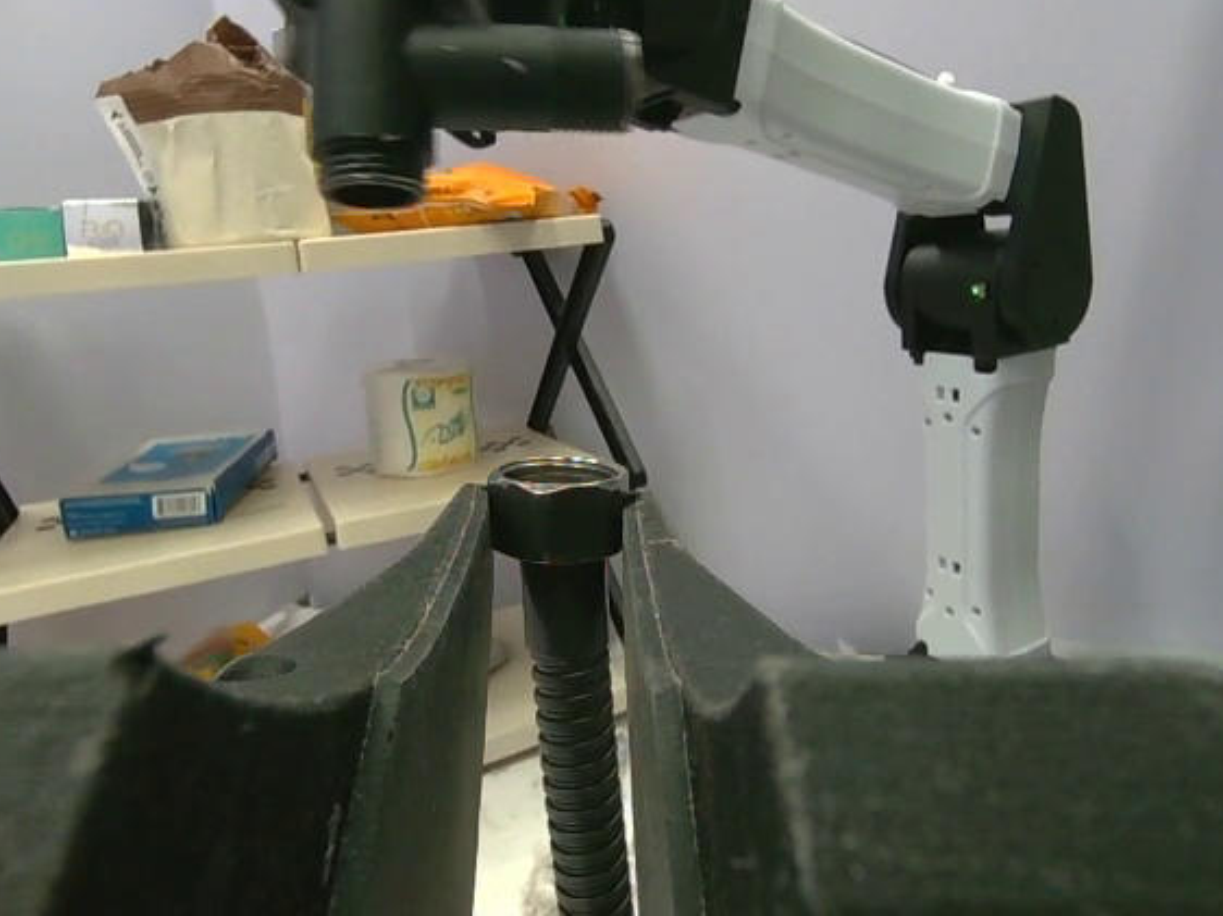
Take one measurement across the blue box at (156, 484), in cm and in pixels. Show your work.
Actual size ~ 14.2 cm
Endpoints: (77, 494), (259, 473)
Size in pixels = sqrt((259 - 77)**2 + (494 - 473)**2) = 183 px
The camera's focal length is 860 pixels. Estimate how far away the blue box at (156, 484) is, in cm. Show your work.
Depth = focal length * actual size / size in pixels = 860 * 14.2 / 183 = 66.7 cm
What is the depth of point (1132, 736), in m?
0.033
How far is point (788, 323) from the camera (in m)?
0.836
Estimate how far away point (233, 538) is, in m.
0.601
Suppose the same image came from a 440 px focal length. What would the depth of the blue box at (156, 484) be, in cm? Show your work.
Depth = focal length * actual size / size in pixels = 440 * 14.2 / 183 = 34.1 cm
